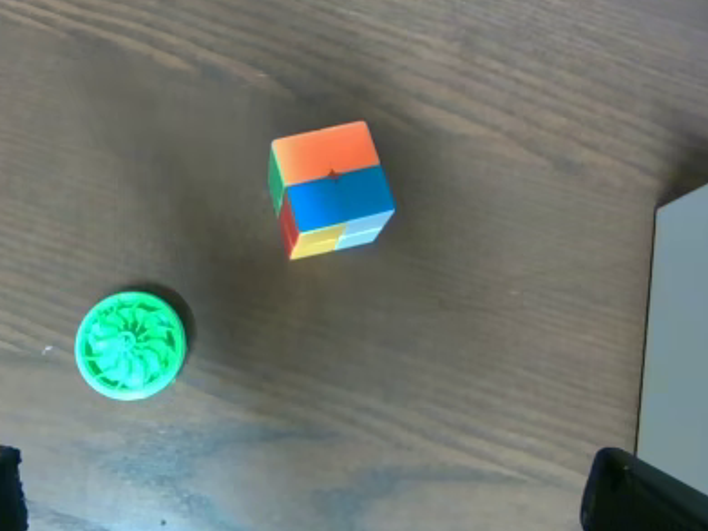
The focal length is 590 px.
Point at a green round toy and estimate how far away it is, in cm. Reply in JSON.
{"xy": [133, 336], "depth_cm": 28.0}
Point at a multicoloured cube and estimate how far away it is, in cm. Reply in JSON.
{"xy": [334, 203], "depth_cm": 28.0}
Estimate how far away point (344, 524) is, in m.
0.292
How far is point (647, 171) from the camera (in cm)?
36.0
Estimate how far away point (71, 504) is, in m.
0.282
